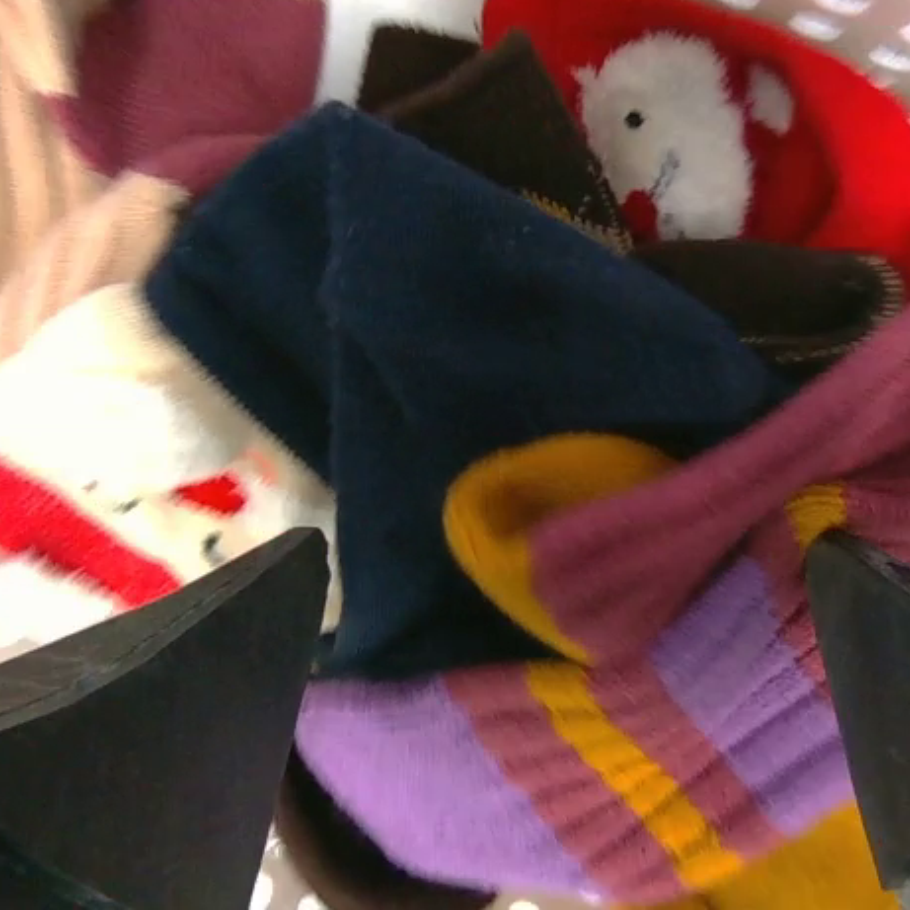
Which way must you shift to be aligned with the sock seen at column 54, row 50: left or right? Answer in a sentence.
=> It's left for the sock seen at column 54, row 50.
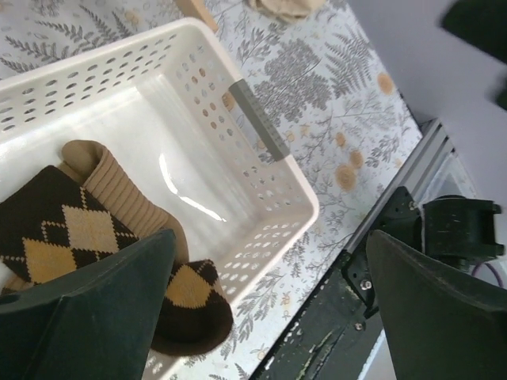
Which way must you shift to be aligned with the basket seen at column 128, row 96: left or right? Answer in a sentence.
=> It's left for the basket.
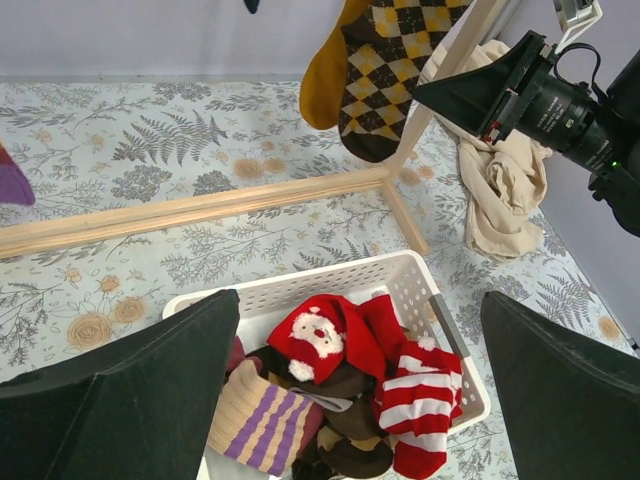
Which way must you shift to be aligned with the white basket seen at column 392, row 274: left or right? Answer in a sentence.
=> It's right for the white basket.
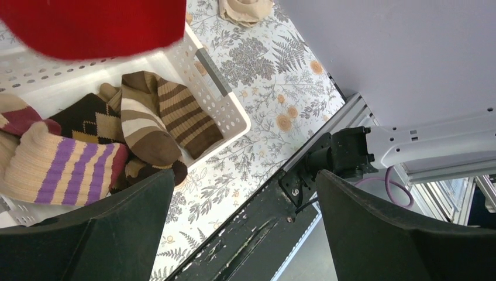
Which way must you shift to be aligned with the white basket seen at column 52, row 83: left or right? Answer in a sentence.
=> It's left for the white basket.
